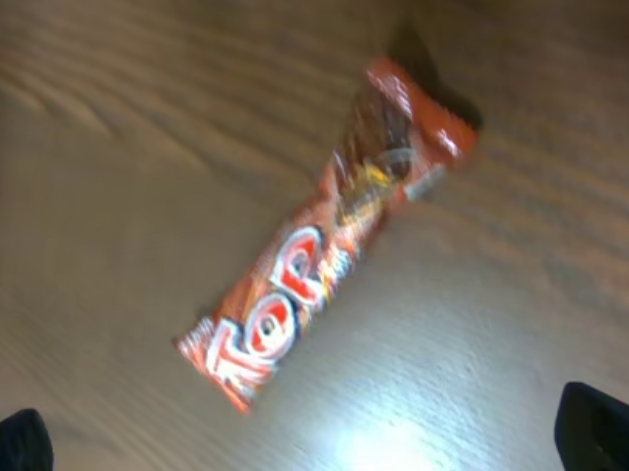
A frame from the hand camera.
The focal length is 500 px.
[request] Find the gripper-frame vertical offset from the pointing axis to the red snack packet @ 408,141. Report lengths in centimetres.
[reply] up by 3.1 cm
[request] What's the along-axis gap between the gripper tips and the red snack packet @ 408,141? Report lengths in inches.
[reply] 4.9 in
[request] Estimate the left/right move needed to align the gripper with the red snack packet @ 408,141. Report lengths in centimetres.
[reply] right by 4.6 cm
